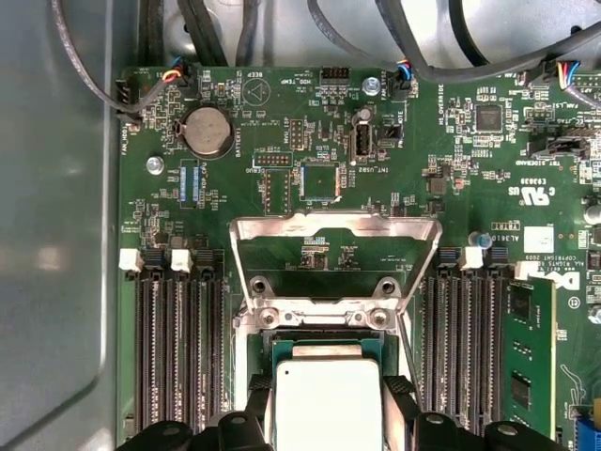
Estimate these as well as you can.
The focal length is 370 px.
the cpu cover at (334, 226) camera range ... 0.162 m
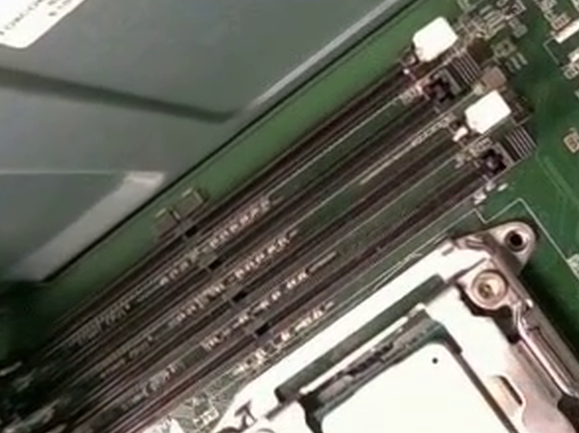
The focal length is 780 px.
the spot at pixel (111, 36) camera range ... 0.116 m
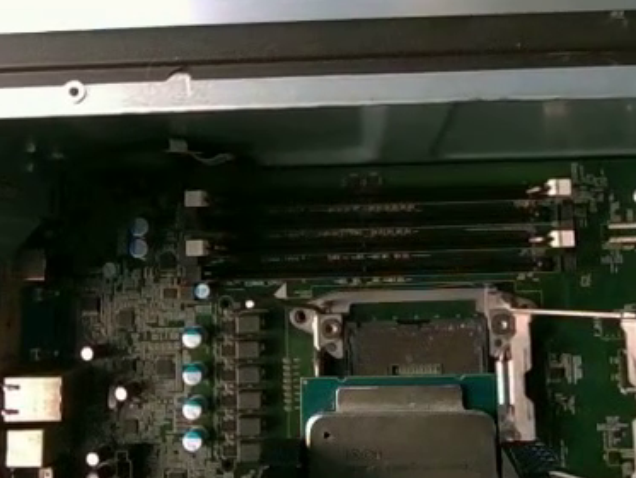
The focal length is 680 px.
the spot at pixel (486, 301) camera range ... 0.280 m
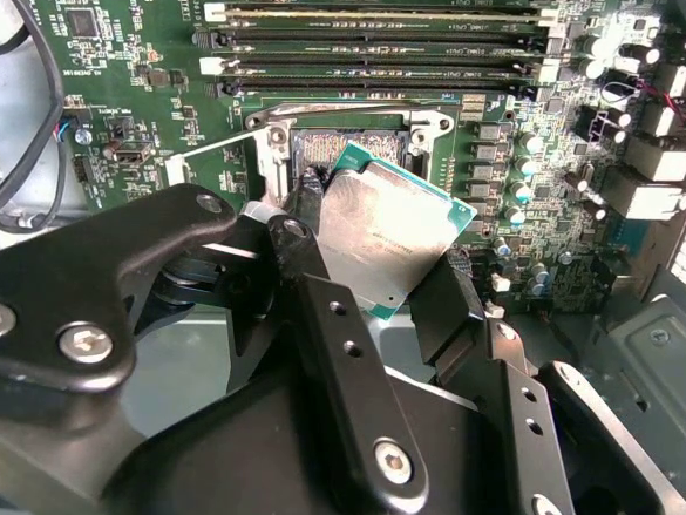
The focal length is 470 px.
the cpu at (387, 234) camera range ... 0.140 m
